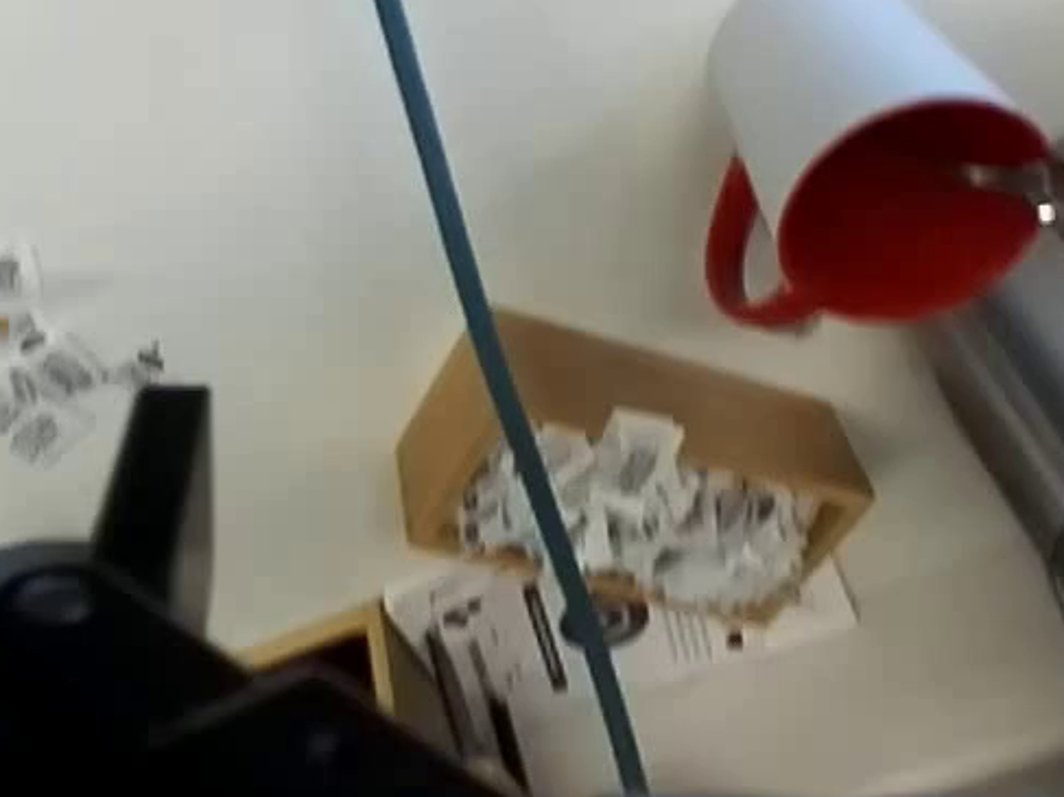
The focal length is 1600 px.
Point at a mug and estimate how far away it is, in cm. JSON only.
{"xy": [872, 119], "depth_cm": 50.9}
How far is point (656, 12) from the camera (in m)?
0.59
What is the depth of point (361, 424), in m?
0.71
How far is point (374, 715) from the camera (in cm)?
9.6
